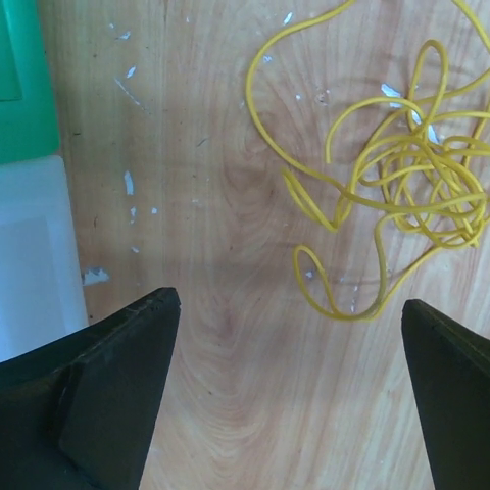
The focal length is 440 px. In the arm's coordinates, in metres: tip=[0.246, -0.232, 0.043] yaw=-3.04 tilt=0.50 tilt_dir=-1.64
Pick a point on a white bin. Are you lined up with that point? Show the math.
White bin: at (15, 256)
Spot straight below the gripper: (283, 264)
Gap right in the picture ≈ -0.080 m
Gap up in the picture ≈ 0.024 m
Picture right, in the arm's axes = (cos(yaw), sin(yaw)) = (cos(-3.04), sin(-3.04)) = (-0.995, -0.101)
Picture up, in the arm's axes = (-sin(yaw), cos(yaw)) = (0.101, -0.995)
Move = gap right × picture right + gap up × picture up = -0.080 × (-0.995, -0.101) + 0.024 × (0.101, -0.995) = (0.082, -0.016) m
Goal = tip + move = (0.246, -0.232) + (0.082, -0.016) = (0.328, -0.248) m
Distance to move = √(0.082² + (-0.016)²) = 0.084 m
Lined up (within 0.02 m)? 0.084 ≥ 0.02, so no
